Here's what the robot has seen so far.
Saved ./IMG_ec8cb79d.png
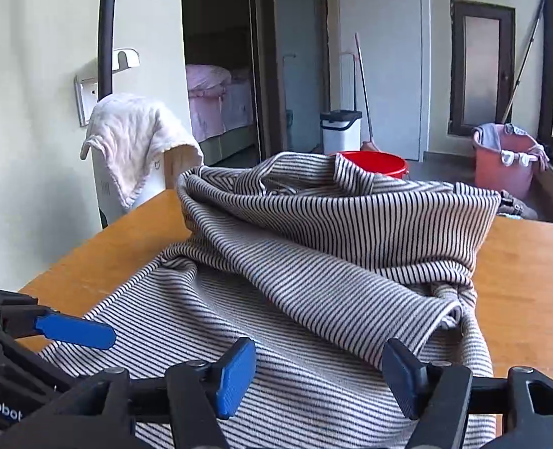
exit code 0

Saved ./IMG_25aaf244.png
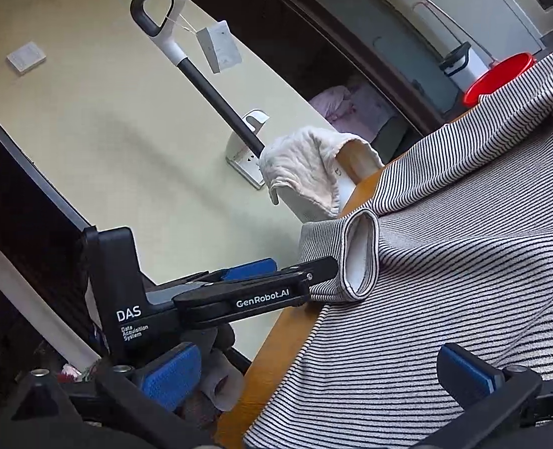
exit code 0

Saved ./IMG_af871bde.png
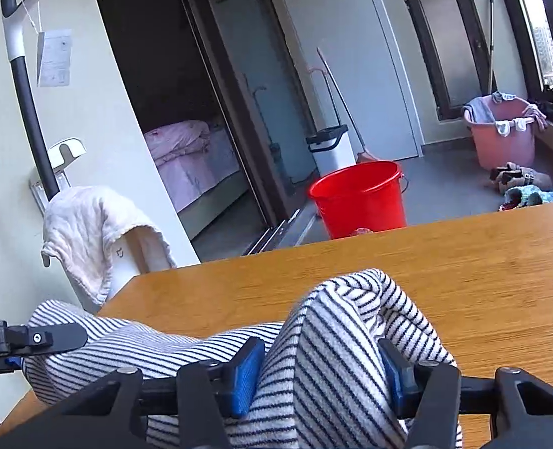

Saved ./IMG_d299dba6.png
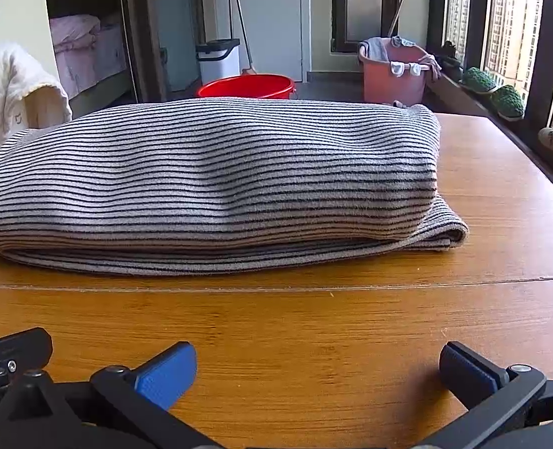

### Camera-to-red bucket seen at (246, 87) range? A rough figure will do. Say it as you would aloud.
one hundred thirty-two centimetres

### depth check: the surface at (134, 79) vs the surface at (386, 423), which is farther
the surface at (134, 79)

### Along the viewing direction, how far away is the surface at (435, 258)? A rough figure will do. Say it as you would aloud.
twenty centimetres

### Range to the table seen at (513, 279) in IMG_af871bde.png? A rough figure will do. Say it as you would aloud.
twenty-four centimetres

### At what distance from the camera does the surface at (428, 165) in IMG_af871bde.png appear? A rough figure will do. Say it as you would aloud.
two hundred thirteen centimetres

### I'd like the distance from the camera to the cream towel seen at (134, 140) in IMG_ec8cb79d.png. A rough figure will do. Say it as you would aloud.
fifty-five centimetres

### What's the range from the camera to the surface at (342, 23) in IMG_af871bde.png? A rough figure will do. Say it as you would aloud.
two hundred fifteen centimetres

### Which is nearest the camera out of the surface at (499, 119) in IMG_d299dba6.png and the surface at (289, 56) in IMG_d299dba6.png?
the surface at (499, 119) in IMG_d299dba6.png

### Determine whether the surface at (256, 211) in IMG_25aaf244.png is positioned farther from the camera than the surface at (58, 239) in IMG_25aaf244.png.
yes

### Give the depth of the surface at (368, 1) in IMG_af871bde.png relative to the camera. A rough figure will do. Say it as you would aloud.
two hundred four centimetres

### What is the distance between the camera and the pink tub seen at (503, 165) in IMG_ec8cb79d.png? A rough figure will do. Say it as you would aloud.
one hundred sixty-five centimetres

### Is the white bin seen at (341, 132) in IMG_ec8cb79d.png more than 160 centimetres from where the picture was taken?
yes

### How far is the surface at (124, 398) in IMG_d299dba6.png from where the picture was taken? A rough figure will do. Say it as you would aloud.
seven centimetres

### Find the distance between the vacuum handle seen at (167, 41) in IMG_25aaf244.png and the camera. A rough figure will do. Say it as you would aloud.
sixty-eight centimetres

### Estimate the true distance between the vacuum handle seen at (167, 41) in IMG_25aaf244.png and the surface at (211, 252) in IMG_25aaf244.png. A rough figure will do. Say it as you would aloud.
forty-six centimetres

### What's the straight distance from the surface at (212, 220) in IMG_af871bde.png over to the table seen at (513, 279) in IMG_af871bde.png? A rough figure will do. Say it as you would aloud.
two hundred twenty-six centimetres

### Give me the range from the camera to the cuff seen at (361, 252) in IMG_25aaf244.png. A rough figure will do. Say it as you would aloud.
thirty-five centimetres

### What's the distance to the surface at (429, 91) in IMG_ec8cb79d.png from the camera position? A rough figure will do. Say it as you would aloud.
two hundred twenty-three centimetres

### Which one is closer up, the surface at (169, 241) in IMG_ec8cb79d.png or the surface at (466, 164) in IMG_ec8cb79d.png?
the surface at (169, 241) in IMG_ec8cb79d.png

